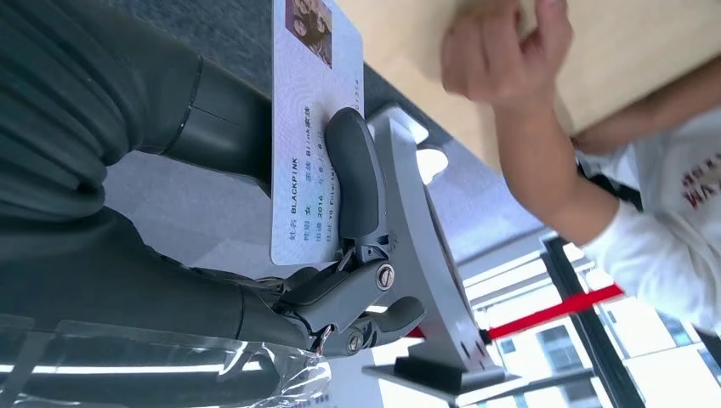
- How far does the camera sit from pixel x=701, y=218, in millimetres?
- 589 mm
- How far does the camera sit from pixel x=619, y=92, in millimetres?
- 471 mm
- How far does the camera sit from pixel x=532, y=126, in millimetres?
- 396 mm
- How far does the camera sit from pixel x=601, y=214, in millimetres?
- 577 mm
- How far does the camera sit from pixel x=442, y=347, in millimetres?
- 1085 mm
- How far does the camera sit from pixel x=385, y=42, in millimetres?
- 325 mm
